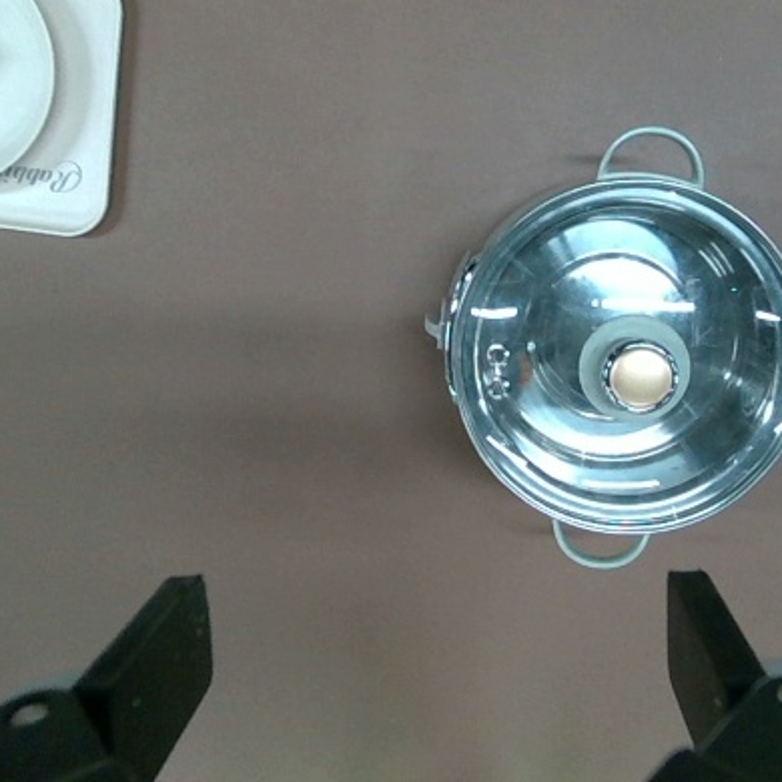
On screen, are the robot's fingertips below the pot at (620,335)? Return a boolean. True.
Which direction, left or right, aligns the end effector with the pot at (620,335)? Right.
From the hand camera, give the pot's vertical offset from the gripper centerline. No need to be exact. Up 2 millimeters.
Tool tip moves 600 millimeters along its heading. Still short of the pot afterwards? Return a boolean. False
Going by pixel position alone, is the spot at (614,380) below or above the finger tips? Above.
